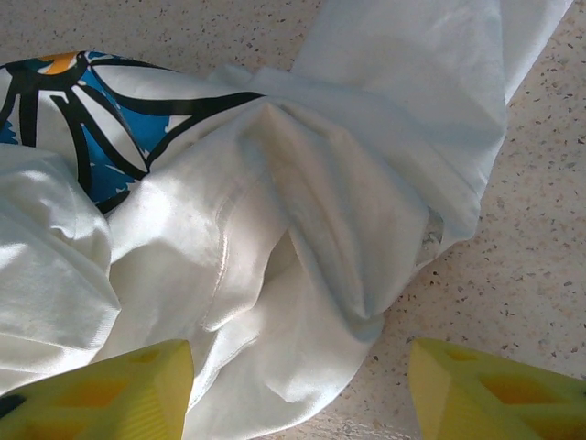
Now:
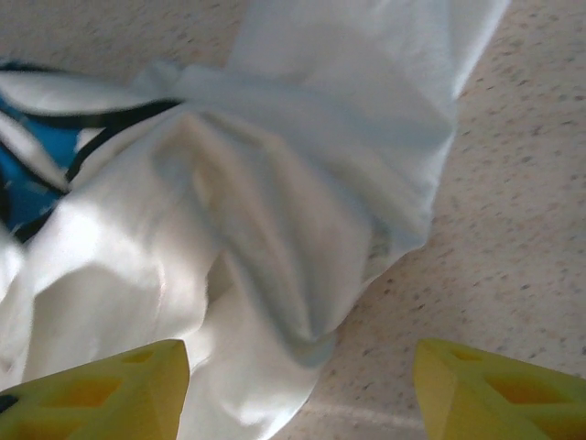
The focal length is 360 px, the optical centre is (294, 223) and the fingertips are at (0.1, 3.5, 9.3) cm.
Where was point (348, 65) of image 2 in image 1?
[408, 74]
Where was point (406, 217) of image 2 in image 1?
[457, 210]
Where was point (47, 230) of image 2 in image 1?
[128, 204]
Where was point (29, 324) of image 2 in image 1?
[101, 291]
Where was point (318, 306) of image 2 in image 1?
[371, 287]
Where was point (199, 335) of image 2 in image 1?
[249, 315]
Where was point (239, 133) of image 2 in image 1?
[311, 124]
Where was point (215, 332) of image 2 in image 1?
[264, 314]
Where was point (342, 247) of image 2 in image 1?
[398, 232]
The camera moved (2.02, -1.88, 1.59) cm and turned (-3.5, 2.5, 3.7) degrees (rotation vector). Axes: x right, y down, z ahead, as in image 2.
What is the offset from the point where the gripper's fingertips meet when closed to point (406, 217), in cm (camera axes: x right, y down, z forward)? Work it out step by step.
Match in image 1: (457, 210)
Lens distortion: small
Corrected for the turn = (457, 210) rotated by (3.5, -2.5, -3.7) degrees = (437, 178)
Shift in y = 178 - 217 = -39 px
Pixels from centre = 178 - 223 = -45 px
Depth = (focal length × move down - pixels from centre × move ahead) / shift = (360 × (-1.88) - (-45) × 1.59) / (-39) = (-676.8 - (-71.55)) / (-39) = -605.25 / (-39) = 15.5 cm
Right of the camera = (x - centre x) × depth / focal length = (406 - 294) × 15.5 / 360 = 4.8 cm
Down from the camera = (y - centre y) × depth / focal length = (217 - 223) × 15.5 / 360 = -0.3 cm
From the fingertips = (right, down, depth) - fingertips = (4.8, -0.3, 15.5) - (0.1, 3.5, 9.3) = (4.7, -3.8, 6.2) cm
Between the fingers? no
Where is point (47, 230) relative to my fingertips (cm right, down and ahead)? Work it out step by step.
Match in image 1: (128, 204)
Lens distortion: small
Corrected for the turn = (128, 204) rotated by (3.5, -2.5, -3.7) degrees = (106, 193)
Shift in x = 106 - 47 = 59 px
Pixels from centre = 106 - 294 = -188 px
Depth = (focal length × move right - pixels from centre × move ahead) / shift = (360 × 2.02 - (-188) × 1.59) / 59 = (727.2 - (-298.92)) / 59 = 1026.12 / 59 = 17.4 cm
Right of the camera ≈ -12.1 cm
Down from the camera ≈ 0.3 cm
From the fingertips = (right, down, depth) - fingertips = (-12.1, 0.3, 17.4) - (0.1, 3.5, 9.3) = (-12.2, -3.2, 8.1) cm
Between the fingers? no
